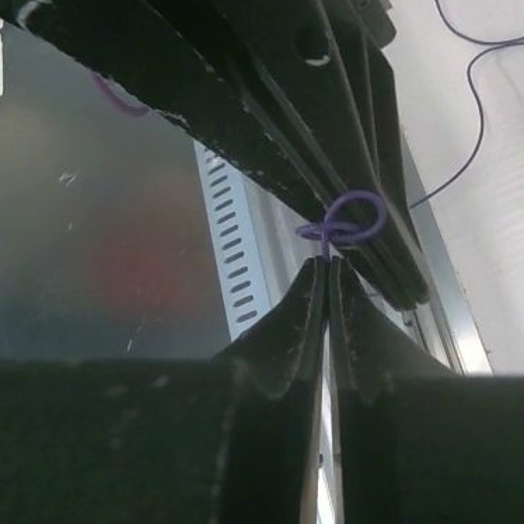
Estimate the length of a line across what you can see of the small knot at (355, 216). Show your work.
Physical size ≈ 1.9 cm
Edge pixels: (321, 243), (381, 198)
Size in pixels = √((381 - 321)² + (243 - 198)²) = 75 px
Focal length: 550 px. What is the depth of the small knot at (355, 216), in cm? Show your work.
Distance from the camera = focal length · physical size / size in pixels = 550 · 1.9 / 75 = 13.9 cm
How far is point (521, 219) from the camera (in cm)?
31.5
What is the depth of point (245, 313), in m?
0.385
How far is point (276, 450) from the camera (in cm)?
4.9
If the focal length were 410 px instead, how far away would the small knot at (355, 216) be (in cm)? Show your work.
Distance from the camera = focal length · physical size / size in pixels = 410 · 1.9 / 75 = 10.4 cm
